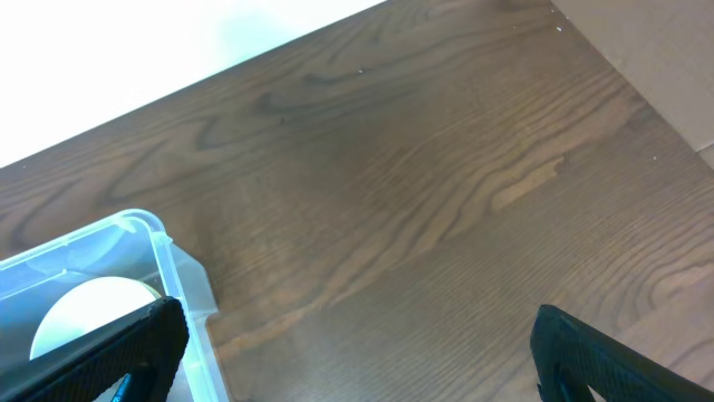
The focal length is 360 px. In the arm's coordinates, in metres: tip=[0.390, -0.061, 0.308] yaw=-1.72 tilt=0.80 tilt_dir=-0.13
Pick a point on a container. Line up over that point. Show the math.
Container: pixel (123, 247)
Where the gripper would land: (361, 337)
Error right in the image: about -0.214 m
Error up in the image: about 0.074 m
Image right, in the arm's axes = (cos(yaw), sin(yaw)) = (cos(-1.72), sin(-1.72)) = (-0.149, -0.989)
Image up, in the arm's axes = (-sin(yaw), cos(yaw)) = (0.989, -0.149)
Move = error right * image right + error up * image up = -0.214 * (-0.149, -0.989) + 0.074 * (0.989, -0.149) = (0.105, 0.201) m
Target = tip + move = (0.390, -0.061) + (0.105, 0.201) = (0.495, 0.140) m
Distance to move = sqrt(0.105^2 + 0.201^2) = 0.227 m
Lined up before the move (within 0.02 m)? 0.227 >= 0.02, so no
